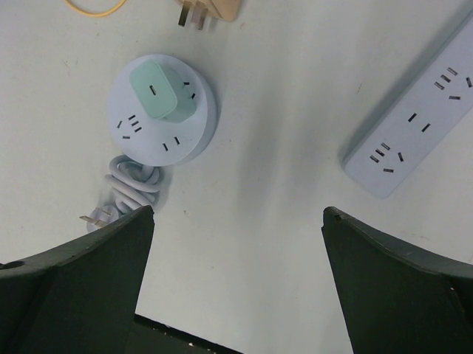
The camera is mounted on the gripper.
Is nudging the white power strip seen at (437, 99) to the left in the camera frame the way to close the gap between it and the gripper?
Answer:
yes
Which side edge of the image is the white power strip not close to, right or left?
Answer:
left
